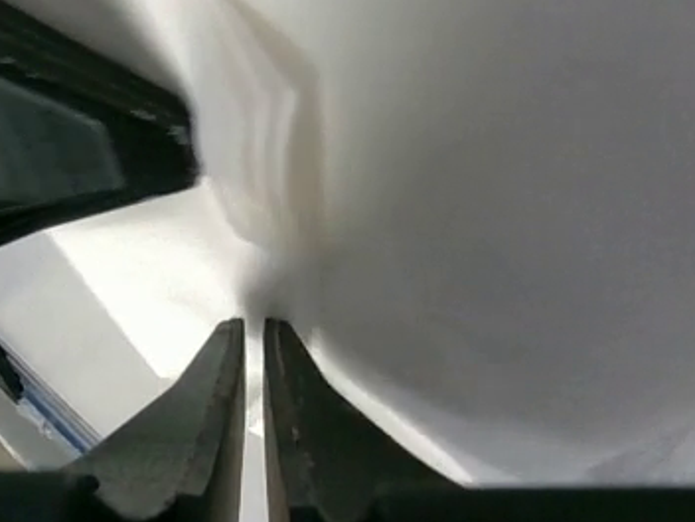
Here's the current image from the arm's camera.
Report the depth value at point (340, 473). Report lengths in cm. About 7.9 centimeters
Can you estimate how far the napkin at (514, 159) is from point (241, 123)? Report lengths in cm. About 4.5 centimeters
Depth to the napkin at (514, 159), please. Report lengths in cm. About 9.1 centimeters
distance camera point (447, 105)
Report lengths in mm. About 92 millimeters
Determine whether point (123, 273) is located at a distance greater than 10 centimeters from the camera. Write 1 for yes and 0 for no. 1
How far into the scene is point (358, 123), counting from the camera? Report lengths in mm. About 105 millimeters
